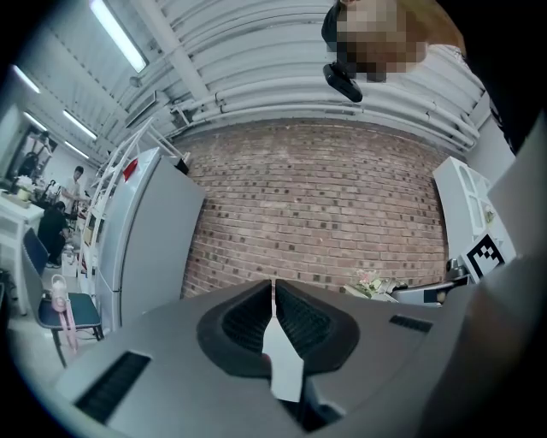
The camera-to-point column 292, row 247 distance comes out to 0.880 m.
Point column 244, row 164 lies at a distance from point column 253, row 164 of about 0.093 m.
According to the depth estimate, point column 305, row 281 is 0.792 m from the camera.
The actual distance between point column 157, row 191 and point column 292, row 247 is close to 0.967 m.
